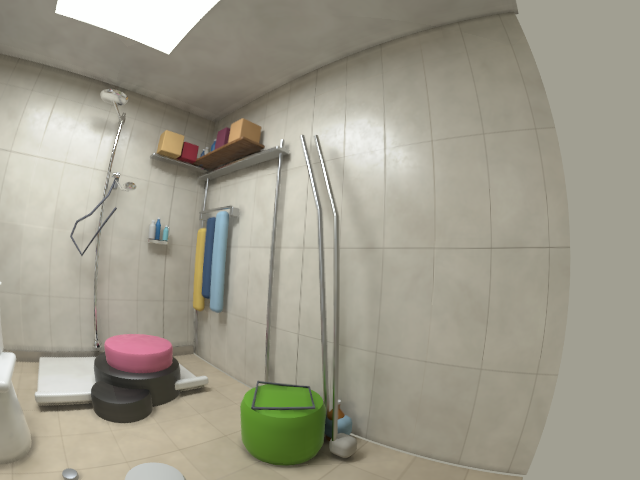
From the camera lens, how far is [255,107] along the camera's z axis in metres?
2.580

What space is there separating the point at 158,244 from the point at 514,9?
3.569 metres

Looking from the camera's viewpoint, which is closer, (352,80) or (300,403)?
(300,403)

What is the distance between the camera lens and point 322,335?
1.604 metres

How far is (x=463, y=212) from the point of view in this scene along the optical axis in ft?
4.327

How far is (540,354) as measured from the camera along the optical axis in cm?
98.0

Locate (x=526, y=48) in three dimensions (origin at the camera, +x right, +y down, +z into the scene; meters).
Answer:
(1.197, -1.110, 1.083)

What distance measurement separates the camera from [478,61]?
1.282m

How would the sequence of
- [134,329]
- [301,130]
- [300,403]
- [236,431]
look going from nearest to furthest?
[300,403]
[236,431]
[301,130]
[134,329]

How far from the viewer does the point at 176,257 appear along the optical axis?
2743 mm

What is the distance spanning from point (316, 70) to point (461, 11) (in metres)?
1.265

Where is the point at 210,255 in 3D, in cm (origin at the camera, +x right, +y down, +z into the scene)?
(-101.3, 14.3, 251.2)

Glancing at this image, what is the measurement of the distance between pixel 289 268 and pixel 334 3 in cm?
184.7

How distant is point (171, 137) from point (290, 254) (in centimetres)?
169.1

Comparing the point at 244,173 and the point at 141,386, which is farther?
the point at 244,173

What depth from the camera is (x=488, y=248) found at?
1.221 meters

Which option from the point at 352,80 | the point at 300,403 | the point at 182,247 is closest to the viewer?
the point at 300,403

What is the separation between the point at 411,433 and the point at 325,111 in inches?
87.21

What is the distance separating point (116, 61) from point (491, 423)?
3.721m

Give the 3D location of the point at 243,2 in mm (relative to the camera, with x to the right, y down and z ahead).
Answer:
(-495, -1537, 1355)

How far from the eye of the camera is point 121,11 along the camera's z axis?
3.914 feet

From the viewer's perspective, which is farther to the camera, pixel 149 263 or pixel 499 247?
pixel 149 263

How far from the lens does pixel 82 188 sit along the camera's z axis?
76.39 inches
